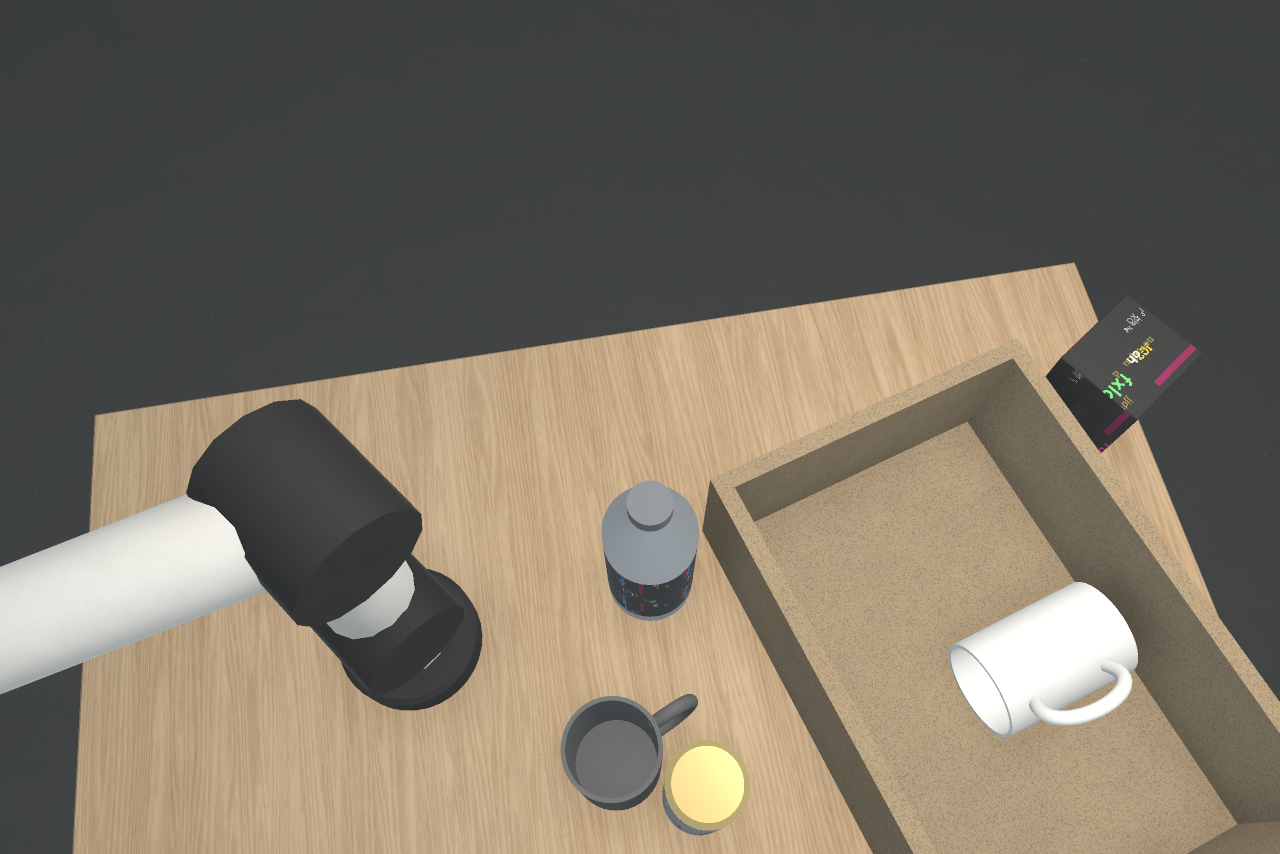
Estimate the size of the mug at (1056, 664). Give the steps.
True span ≈ 12.8 cm
Opposite edges: (971, 707), (1129, 628)
Span in the image = √((1129 − 971)² + (707 − 628)²) = 177 px
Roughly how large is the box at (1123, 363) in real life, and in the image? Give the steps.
True span ≈ 9.2 cm
Opposite edges: (1073, 414), (1163, 324)
Span in the image = √((1163 − 1073)² + (414 − 324)²) = 127 px
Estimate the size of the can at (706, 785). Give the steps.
True span ≈ 5.4 cm
Opposite edges: (706, 740), (706, 834)
Span in the image = 834 − 740 = 94 px
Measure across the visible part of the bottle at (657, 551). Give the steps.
True span ≈ 6.2 cm
Opposite edges: (604, 551), (696, 551)
Span in the image = 696 − 604 = 92 px
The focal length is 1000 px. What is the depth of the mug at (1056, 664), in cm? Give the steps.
Depth = focal length × true span ÷ span in the image = 1000 × 12.8 ÷ 177 = 72.3 cm
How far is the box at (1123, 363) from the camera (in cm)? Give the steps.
Depth = focal length × true span ÷ span in the image = 1000 × 9.2 ÷ 127 = 72.4 cm
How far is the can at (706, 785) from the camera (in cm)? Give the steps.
Depth = focal length × true span ÷ span in the image = 1000 × 5.4 ÷ 94 = 57.4 cm
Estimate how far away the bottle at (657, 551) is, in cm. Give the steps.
Depth = focal length × true span ÷ span in the image = 1000 × 6.2 ÷ 92 = 67.4 cm
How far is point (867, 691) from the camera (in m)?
0.763
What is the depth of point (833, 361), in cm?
87.9
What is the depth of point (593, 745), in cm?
74.8
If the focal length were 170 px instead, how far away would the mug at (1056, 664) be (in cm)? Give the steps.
Depth = focal length × true span ÷ span in the image = 170 × 12.8 ÷ 177 = 12.3 cm
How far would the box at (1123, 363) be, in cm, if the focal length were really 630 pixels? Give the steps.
Depth = focal length × true span ÷ span in the image = 630 × 9.2 ÷ 127 = 45.6 cm
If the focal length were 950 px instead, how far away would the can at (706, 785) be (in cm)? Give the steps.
Depth = focal length × true span ÷ span in the image = 950 × 5.4 ÷ 94 = 54.6 cm
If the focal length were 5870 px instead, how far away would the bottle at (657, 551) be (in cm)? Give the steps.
Depth = focal length × true span ÷ span in the image = 5870 × 6.2 ÷ 92 = 395.6 cm
